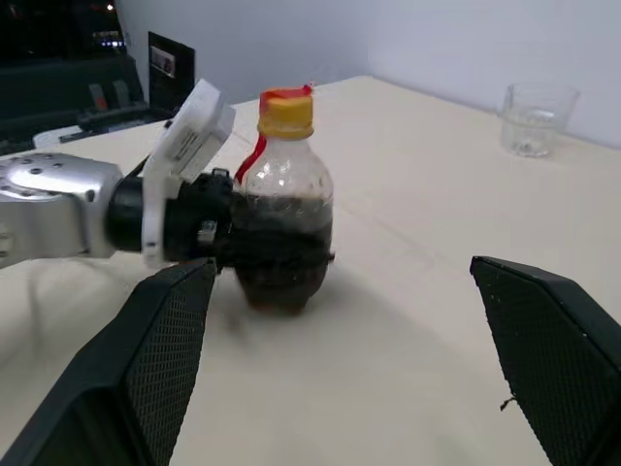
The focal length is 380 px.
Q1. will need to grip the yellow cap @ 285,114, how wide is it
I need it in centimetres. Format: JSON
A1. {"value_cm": 3.2}

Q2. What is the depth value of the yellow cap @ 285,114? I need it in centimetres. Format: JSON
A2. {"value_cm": 22.6}

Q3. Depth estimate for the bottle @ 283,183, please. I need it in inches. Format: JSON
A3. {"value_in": 9.5}

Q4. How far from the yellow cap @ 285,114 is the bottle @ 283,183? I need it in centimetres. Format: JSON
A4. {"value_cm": 4.3}

